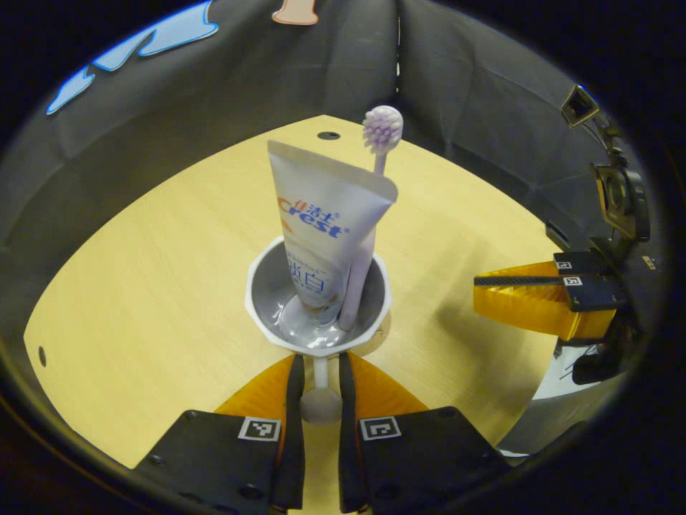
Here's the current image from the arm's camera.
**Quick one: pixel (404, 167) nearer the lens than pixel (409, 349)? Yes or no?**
No.

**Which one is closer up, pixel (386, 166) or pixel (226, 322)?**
Pixel (226, 322).

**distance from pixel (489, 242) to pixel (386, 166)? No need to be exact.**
About 26 cm.

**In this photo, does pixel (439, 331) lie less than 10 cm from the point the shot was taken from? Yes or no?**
No.

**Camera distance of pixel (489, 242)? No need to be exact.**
About 35 cm.

